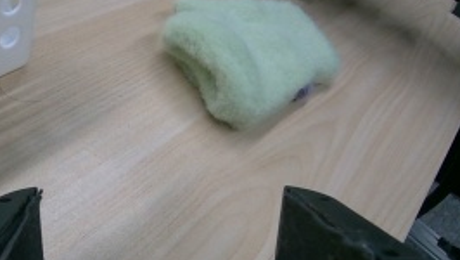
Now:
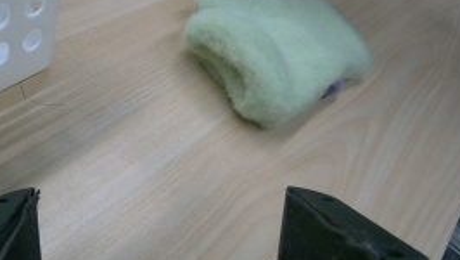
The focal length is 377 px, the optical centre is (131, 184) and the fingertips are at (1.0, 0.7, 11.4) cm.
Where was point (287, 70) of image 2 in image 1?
[258, 73]
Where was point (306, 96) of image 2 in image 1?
[276, 99]
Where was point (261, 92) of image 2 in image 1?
[232, 95]
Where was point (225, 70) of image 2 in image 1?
[199, 72]
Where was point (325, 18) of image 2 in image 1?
[298, 24]
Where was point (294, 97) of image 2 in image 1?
[264, 100]
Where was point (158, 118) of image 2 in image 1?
[133, 117]
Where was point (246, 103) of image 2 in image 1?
[218, 104]
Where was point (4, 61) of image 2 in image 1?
out of view
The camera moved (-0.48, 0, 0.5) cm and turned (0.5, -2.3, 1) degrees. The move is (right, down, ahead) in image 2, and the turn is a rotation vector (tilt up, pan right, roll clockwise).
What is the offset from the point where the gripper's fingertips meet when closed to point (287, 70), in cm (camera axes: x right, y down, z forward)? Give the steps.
Same point in image 1: (258, 73)
Lens distortion: small
With the camera's turn undone = (258, 73) rotated by (-0.5, 2.3, -1) degrees = (273, 73)
Disparity in x = 273 − 287 = -14 px
Pixels from centre = 273 − 131 = 142 px
Depth = (focal length × move right − pixels from centre × move ahead) / disparity = (377 × (-0.48) − 142 × 0.5) / (-14) = (-180.96 − 71) / (-14) = -251.96 / (-14) = 18.0 cm
Right of the camera = (x − centre x) × depth / focal length = (287 − 131) × 18.0 / 377 = 7.4 cm
Down from the camera = (y − centre y) × depth / focal length = (70 − 184) × 18.0 / 377 = -5.4 cm
From the fingertips = (right, down, depth) − fingertips = (7.4, -5.4, 18.0) − (1.0, 0.7, 11.4) = (6.4, -6.1, 6.6) cm
Would closing now pinch that exact spot? no
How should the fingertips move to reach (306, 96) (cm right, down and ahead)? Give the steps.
Same point in image 1: (276, 99)
Lens distortion: small, but the parallax is too slight for a reliable depth
Depth by eye ≈ 17.2 cm
Right of the camera = (x − centre x) × depth / focal length = (306 − 131) × 17.2 / 377 = 8.0 cm
Down from the camera = (y − centre y) × depth / focal length = (96 − 184) × 17.2 / 377 = -4.0 cm
From the fingertips = (right, down, depth) − fingertips = (8.0, -4.0, 17.2) − (1.0, 0.7, 11.4) = (7.0, -4.7, 5.8) cm
Would closing now pinch that exact spot? no
